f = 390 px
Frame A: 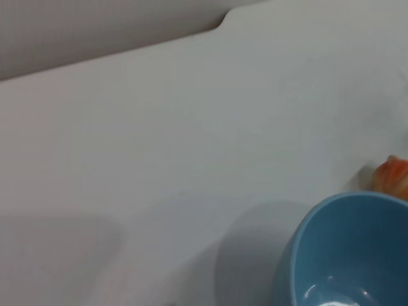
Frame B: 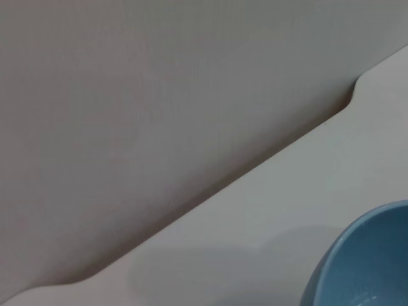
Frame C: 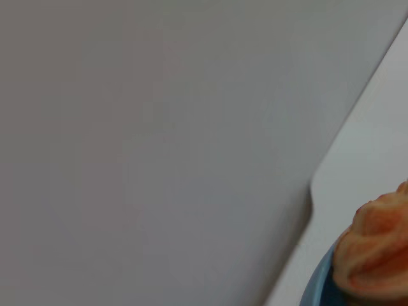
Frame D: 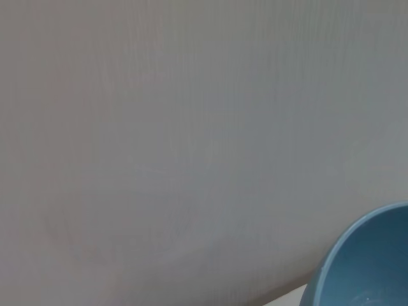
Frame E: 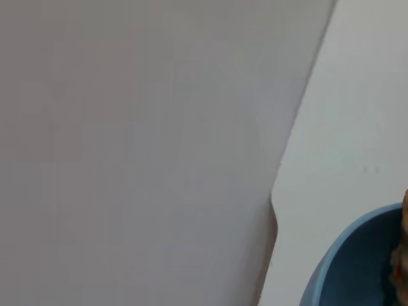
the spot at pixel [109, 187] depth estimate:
28.6 cm
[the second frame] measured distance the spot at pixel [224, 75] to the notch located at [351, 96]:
22.7 cm
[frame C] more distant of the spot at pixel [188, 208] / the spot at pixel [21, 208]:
the spot at pixel [188, 208]
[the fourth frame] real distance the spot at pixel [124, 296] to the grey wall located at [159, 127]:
14.8 cm
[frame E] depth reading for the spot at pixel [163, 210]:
32.6 cm
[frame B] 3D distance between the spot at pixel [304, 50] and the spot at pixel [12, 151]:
24.8 cm
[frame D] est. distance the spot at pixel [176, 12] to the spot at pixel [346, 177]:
22.8 cm
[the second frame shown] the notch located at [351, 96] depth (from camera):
46.2 cm
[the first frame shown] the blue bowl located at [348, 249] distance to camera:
25.8 cm
